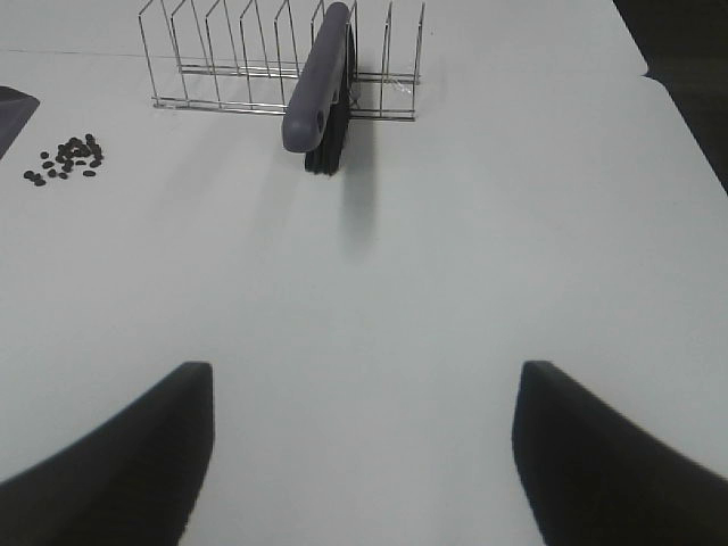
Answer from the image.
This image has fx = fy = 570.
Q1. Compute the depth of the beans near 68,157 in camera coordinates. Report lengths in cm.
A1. Around 58.6 centimetres.

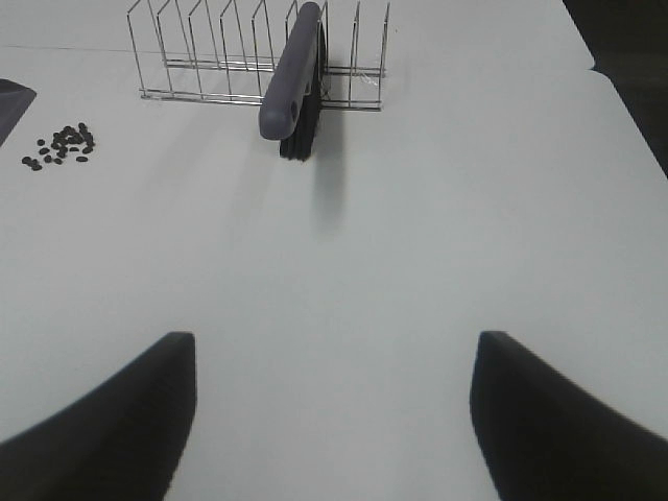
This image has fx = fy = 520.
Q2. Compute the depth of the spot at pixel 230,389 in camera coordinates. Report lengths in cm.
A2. Around 38.7 centimetres.

